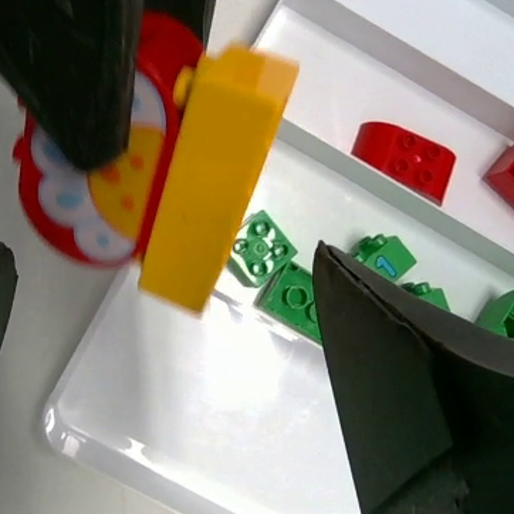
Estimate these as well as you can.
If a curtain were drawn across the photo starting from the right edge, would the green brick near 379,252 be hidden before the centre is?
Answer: Yes
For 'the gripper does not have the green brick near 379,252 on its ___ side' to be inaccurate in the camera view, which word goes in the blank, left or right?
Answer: Right
